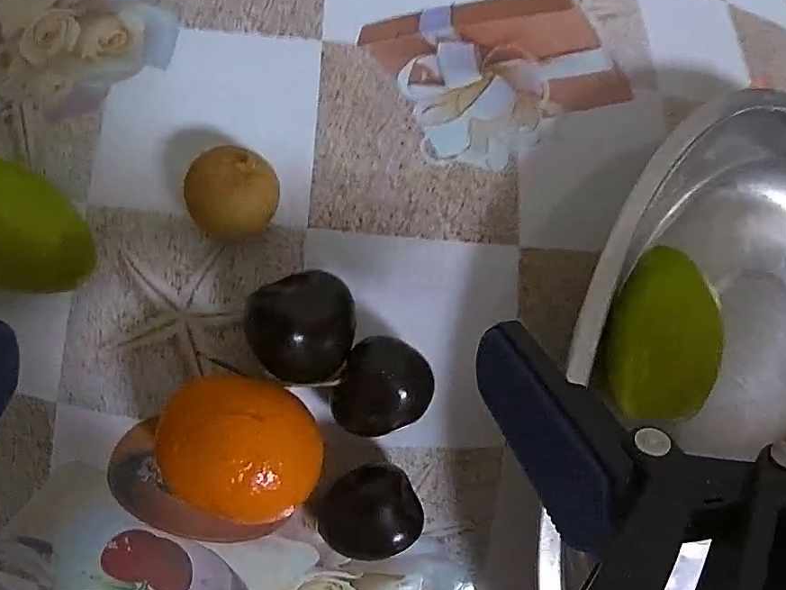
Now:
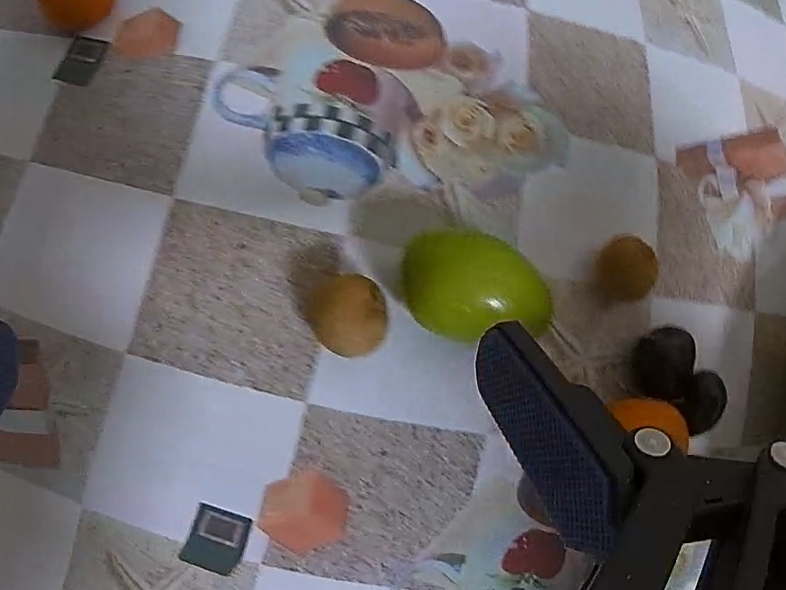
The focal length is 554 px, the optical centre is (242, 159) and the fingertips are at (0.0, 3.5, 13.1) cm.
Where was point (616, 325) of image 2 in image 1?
[238, 270]
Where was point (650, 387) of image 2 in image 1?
[271, 359]
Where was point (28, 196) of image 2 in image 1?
out of view
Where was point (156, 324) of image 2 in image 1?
out of view
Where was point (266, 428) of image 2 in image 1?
out of view
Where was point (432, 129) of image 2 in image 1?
[9, 51]
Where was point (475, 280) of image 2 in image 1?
out of view
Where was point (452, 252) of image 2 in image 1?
out of view
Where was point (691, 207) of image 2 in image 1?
[386, 101]
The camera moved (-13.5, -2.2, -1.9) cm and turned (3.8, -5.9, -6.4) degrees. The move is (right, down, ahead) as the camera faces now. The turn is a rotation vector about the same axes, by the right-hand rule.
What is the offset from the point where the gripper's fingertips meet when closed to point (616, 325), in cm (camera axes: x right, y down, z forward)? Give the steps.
Same point in image 1: (238, 270)
Lens distortion: too large to triangulate
Estimated depth ≈ 17.3 cm
Right of the camera ≈ 14.6 cm
Down from the camera ≈ 6.5 cm
From the fingertips = (right, down, depth) − fingertips = (14.6, 6.5, 17.3) − (0.0, 3.5, 13.1) = (14.6, 3.0, 4.2) cm
Between the fingers? no
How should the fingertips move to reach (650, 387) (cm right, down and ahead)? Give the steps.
Same point in image 1: (271, 359)
Lens distortion: too large to triangulate
Estimated depth ≈ 14.8 cm
Right of the camera ≈ 14.8 cm
Down from the camera ≈ 8.3 cm
From the fingertips = (right, down, depth) − fingertips = (14.8, 8.3, 14.8) − (0.0, 3.5, 13.1) = (14.8, 4.8, 1.7) cm
Between the fingers? no
